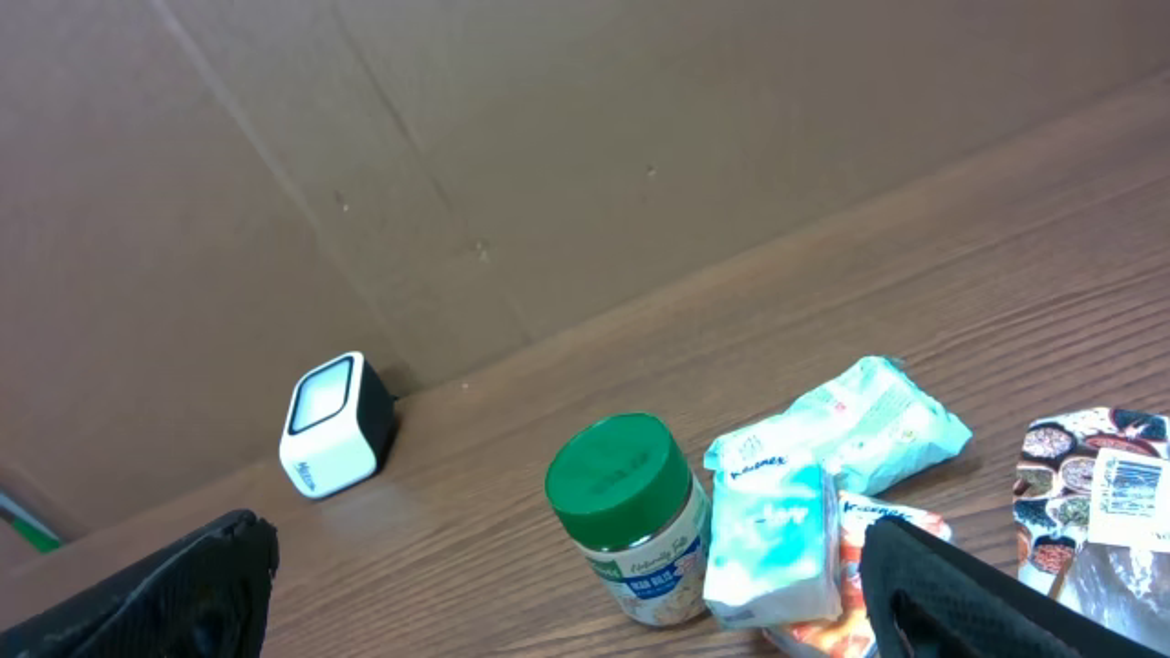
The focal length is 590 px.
**Question:** Before the grasp: does the scanner fit within a 3 inches grip aperture? Reply YES or NO.
**Answer:** NO.

**Question:** The jar — depth (inches)? Just the number.
**Answer:** 9.9

